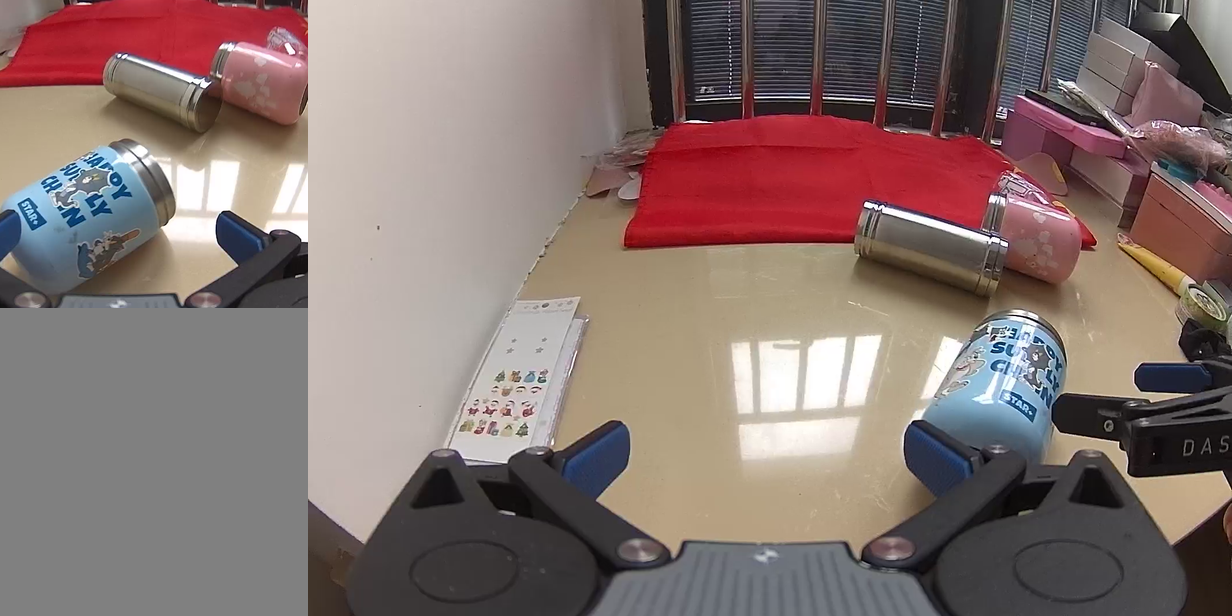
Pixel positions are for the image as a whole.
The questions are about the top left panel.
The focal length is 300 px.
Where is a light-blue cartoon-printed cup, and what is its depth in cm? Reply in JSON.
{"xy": [86, 214], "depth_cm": 18.3}
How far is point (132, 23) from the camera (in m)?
0.56
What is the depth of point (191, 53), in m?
0.49
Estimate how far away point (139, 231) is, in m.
0.19
